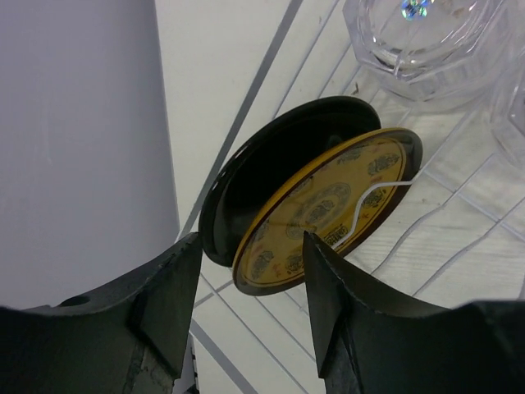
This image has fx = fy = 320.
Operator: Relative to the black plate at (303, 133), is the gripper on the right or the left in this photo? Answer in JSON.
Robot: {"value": "left"}
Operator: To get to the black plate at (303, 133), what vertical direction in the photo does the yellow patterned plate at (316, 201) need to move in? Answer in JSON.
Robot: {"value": "up"}
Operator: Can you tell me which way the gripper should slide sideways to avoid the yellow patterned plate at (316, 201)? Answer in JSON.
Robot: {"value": "left"}
